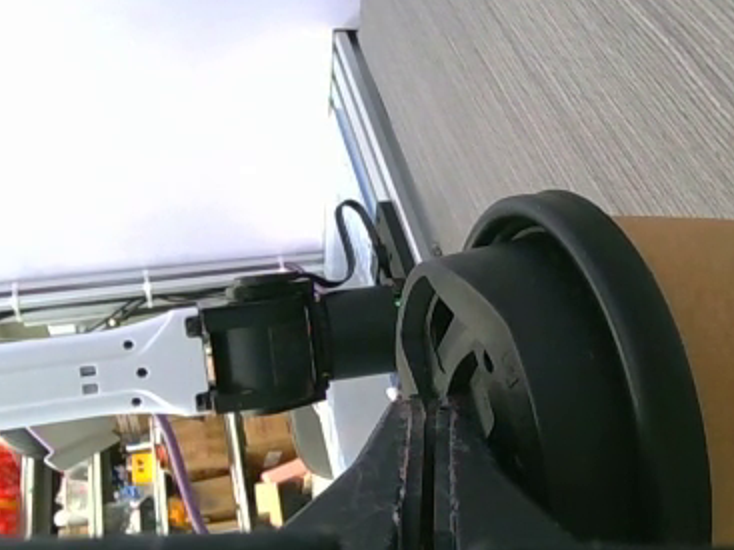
Input: At what distance from the camera does the spot at (143, 371) appear, in m?
Output: 0.475m.
Input: How far is the spot at (653, 15) from where the picture was taken, in m?
Output: 0.244m.
Input: Work out which of the spot at (343, 489) and the spot at (427, 317) is closer to the camera.
Output: The spot at (343, 489).
Input: Given 1m, is the spot at (387, 245) nearer the camera than that?
Output: Yes.
Input: What depth would a depth sensor at the camera report for the spot at (65, 79), in m?
Output: 0.715m.
Input: Using depth, how far is the spot at (653, 15) from the spot at (387, 245), in m?
Output: 0.350m.
Input: How far away does the spot at (211, 337) sit from the point where this was shot, in m?
Output: 0.482m.
Input: What is the distance between the spot at (427, 317) and the spot at (65, 79), measured point to point, in m?
Output: 0.651m.
